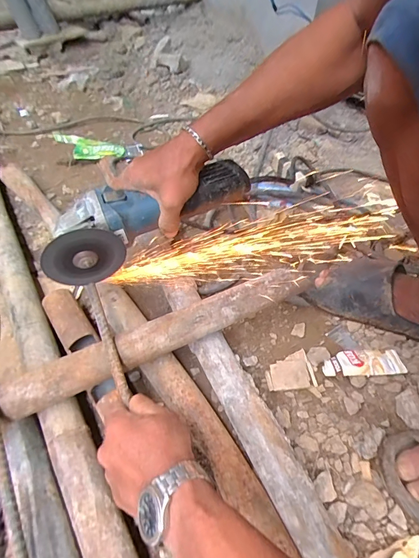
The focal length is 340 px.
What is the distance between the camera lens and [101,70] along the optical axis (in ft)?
3.92

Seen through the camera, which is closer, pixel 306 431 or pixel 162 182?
pixel 162 182

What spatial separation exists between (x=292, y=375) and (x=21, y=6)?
5.933ft

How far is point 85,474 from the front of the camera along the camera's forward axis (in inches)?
14.80

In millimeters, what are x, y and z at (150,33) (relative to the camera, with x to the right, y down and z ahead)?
(-244, -1024, 1426)

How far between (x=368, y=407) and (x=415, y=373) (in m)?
0.10

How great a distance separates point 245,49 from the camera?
124.5 cm

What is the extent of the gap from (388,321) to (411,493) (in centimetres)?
24.1

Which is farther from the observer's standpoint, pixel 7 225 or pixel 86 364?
pixel 7 225

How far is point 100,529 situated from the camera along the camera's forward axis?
1.131ft

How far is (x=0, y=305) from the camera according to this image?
1.857 feet

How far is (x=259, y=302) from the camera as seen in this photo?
478 millimetres

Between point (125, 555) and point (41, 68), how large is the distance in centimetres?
142.8

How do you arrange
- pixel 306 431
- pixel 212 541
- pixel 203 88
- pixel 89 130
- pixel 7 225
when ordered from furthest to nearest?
pixel 203 88, pixel 89 130, pixel 7 225, pixel 306 431, pixel 212 541

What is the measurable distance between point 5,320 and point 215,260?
13.77 inches

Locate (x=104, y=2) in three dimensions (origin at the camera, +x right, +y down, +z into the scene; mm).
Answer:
(-492, -1297, 1604)

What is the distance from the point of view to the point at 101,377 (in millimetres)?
414

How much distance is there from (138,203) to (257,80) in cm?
19.9

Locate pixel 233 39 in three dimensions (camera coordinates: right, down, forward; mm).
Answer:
(92, -908, 1298)

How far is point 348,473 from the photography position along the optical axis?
43.0 centimetres

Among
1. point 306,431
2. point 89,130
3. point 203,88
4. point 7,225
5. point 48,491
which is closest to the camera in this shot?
point 48,491

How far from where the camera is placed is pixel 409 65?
24.5cm
